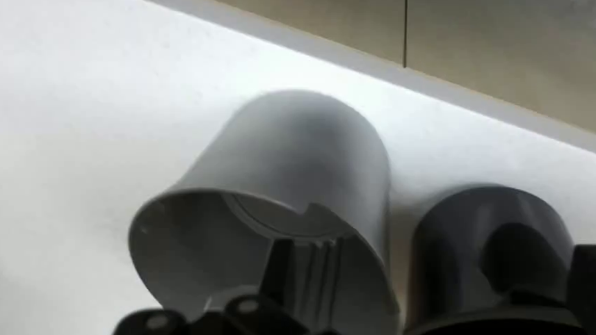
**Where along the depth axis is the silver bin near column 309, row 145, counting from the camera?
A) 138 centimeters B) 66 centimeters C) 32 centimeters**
C

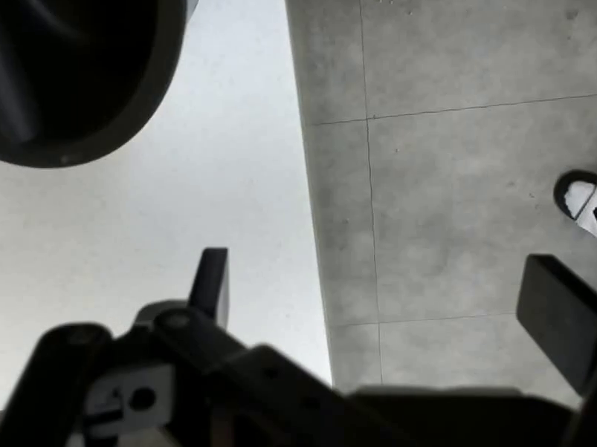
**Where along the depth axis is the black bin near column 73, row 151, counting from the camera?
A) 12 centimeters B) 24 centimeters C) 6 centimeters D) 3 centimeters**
B

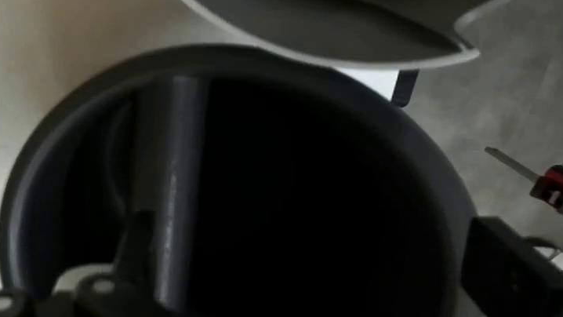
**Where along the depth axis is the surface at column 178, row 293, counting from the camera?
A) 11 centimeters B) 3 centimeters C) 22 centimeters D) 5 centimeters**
C

